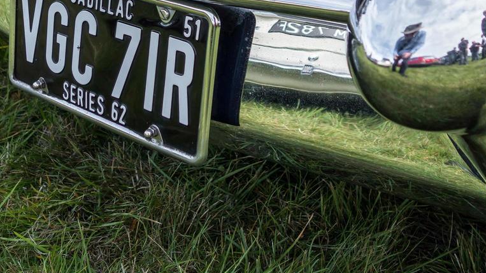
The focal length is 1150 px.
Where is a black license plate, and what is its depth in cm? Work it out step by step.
Position in the image: (116, 59)
Opposite edges: (13, 2), (210, 109)
Size in the image = √((210 − 13)² + (109 − 2)²) = 224 px
Physical size ≈ 25.4 cm
Depth = focal length × physical size / size in the image = 1150 × 25.4 / 224 = 130.4 cm
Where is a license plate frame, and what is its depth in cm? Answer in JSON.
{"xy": [146, 0], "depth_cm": 125.7}
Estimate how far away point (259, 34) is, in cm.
121.5
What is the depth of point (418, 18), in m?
1.00
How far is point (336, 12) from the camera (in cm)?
116.2
